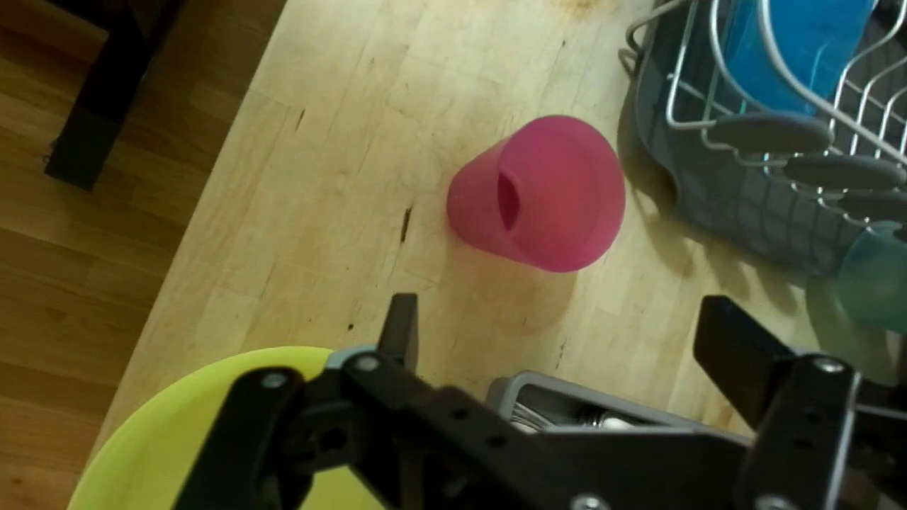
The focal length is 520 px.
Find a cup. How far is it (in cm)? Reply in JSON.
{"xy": [536, 194], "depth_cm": 32.7}
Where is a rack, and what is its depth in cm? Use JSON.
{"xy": [770, 134], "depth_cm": 26.3}
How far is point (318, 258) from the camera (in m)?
0.289
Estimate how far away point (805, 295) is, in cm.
46.1
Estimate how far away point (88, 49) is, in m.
1.000
